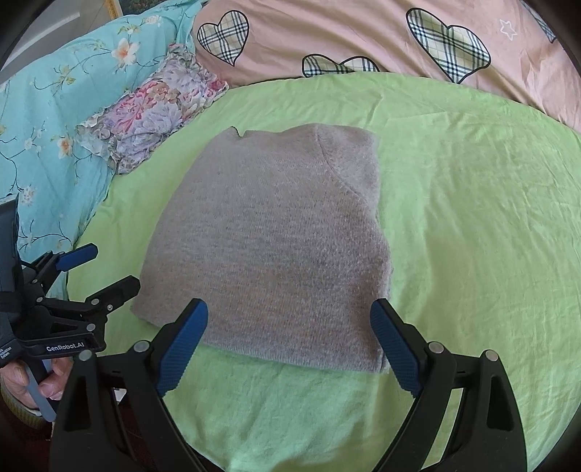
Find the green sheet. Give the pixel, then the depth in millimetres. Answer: (x=472, y=218), 181 millimeters
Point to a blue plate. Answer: not in this picture
